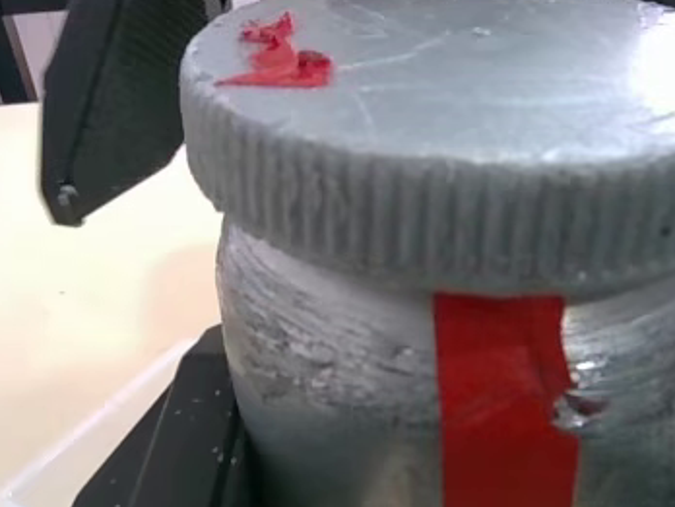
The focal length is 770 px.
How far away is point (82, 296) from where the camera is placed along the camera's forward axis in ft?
1.436

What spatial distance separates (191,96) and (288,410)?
26 mm

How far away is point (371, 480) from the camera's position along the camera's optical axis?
6.0 cm

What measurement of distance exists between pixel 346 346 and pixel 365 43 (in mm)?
27

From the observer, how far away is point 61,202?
99 mm

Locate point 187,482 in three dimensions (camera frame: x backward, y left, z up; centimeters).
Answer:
(-6.4, 1.3, -1.9)

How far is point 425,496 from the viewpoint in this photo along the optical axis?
5.9 centimetres

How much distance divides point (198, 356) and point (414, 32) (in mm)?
38

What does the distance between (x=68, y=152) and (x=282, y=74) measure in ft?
0.157

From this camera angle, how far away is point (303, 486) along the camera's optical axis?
0.065m

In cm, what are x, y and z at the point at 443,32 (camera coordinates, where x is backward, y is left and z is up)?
(-7.0, -1.0, 2.0)

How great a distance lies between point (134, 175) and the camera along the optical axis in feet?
0.376

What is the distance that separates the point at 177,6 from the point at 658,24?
0.253 ft

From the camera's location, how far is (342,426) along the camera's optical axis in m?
0.060

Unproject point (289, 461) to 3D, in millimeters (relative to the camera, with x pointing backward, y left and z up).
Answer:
(-65, 4, -18)

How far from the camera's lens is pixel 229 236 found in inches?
2.54

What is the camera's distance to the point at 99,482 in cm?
6.6
